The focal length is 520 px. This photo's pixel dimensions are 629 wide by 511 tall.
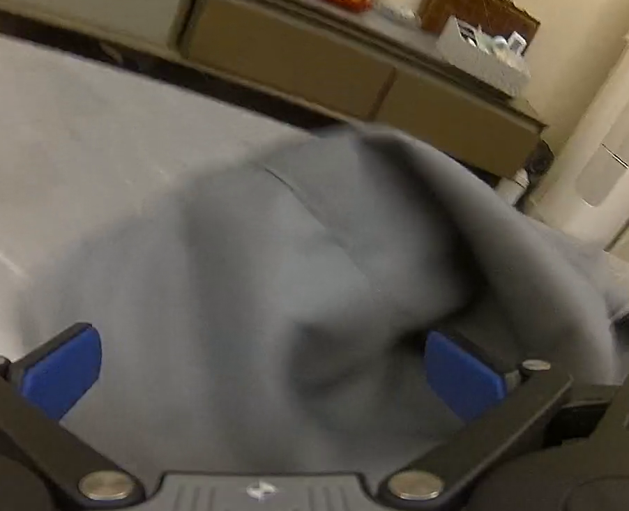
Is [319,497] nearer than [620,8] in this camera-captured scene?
Yes

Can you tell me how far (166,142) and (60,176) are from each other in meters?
0.117

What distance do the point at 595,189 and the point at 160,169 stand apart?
1.785 meters

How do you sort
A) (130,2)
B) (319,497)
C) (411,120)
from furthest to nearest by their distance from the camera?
(411,120), (130,2), (319,497)

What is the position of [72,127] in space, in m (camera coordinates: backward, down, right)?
(-0.387, -0.103, -0.197)

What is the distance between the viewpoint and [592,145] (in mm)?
1713

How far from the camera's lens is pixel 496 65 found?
139.1 cm

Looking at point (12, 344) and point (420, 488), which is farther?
point (12, 344)

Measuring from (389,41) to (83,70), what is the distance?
1.063m

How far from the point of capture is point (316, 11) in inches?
50.21

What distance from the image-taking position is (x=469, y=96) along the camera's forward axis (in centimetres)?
143.8

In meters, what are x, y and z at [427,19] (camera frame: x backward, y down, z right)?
(-1.601, -0.777, 0.395)

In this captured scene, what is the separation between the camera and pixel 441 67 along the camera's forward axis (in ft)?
4.610

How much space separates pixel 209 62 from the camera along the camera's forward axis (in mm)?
1305

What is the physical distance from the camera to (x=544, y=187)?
1906 mm

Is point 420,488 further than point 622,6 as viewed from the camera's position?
No

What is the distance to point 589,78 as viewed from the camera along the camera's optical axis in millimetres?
1849

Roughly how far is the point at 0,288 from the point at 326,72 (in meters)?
1.241

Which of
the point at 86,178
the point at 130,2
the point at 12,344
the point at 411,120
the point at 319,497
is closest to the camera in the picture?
the point at 319,497

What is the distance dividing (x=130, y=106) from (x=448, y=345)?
41.3cm

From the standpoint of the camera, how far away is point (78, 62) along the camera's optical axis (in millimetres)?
474

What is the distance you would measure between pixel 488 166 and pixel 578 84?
28.23 inches

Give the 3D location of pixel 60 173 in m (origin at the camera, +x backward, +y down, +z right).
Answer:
(-0.342, -0.057, -0.182)
